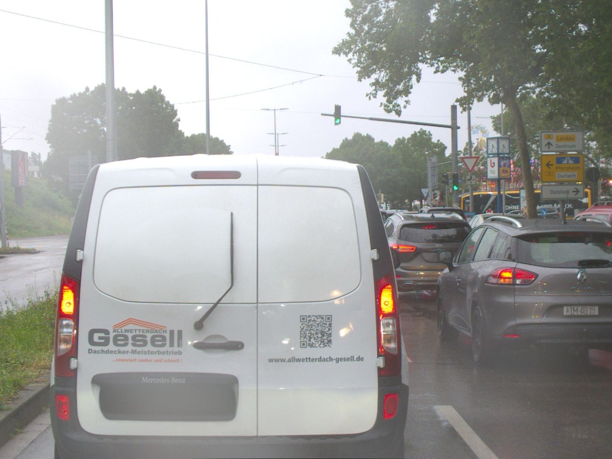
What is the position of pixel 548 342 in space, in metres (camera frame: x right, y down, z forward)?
(2.20, 1.02, 11.94)

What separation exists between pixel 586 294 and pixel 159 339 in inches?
267

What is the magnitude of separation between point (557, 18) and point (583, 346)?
27334mm

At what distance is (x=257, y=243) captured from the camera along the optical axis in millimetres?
6030

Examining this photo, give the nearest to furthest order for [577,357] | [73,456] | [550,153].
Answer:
[73,456]
[577,357]
[550,153]

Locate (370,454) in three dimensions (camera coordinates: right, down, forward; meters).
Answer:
(0.30, 1.02, 6.02)

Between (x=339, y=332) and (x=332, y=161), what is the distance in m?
0.79

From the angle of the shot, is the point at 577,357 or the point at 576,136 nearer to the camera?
the point at 577,357

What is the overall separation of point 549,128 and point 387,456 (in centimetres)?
3864

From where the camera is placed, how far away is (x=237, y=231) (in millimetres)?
6045

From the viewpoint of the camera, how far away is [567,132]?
43532 millimetres

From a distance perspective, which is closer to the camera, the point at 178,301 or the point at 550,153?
the point at 178,301

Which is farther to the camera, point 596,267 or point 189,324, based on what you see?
point 596,267

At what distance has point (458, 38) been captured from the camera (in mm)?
45111

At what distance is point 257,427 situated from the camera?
6002mm

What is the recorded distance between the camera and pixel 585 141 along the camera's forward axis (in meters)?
43.5

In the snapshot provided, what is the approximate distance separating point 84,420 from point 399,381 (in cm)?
147

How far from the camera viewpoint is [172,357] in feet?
19.7

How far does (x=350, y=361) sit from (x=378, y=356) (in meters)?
0.13

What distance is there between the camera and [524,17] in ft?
115

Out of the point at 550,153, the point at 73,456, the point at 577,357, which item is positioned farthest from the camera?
the point at 550,153

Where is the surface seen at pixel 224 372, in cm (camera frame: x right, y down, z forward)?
(-37, 65, 599)

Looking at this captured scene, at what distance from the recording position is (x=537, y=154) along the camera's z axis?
4794 cm
